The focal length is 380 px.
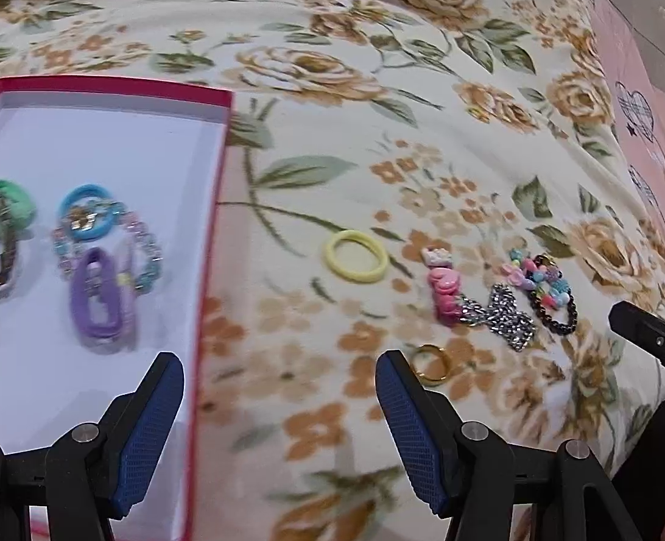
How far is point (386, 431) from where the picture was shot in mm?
164

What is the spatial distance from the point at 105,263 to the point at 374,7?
56.8 centimetres

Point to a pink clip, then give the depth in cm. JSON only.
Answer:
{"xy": [444, 290], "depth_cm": 22.1}

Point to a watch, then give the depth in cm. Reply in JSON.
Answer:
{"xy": [0, 259], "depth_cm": 13.7}

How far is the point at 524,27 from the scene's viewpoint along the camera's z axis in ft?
1.804

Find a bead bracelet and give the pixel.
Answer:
(146,247)

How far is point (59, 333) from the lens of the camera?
146mm

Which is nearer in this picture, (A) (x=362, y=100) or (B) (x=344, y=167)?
(B) (x=344, y=167)

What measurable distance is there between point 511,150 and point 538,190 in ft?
0.194

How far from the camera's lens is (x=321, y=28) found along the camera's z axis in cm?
41.0

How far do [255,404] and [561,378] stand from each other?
0.195m

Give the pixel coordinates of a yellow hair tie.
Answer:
(356, 256)

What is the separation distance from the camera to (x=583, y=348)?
235 millimetres

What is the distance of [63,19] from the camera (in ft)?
0.970

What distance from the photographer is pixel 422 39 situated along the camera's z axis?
0.502 m

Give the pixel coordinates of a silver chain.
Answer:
(508,317)

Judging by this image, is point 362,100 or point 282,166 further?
point 362,100

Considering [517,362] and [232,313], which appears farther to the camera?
[517,362]

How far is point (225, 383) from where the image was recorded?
0.534 ft

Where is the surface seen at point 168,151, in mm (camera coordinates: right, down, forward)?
(-112, -84, 235)

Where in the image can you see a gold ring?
[432,363]

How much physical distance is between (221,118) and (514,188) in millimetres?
279

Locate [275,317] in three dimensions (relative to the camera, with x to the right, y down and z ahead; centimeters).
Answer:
(-2.9, 2.4, 18.8)
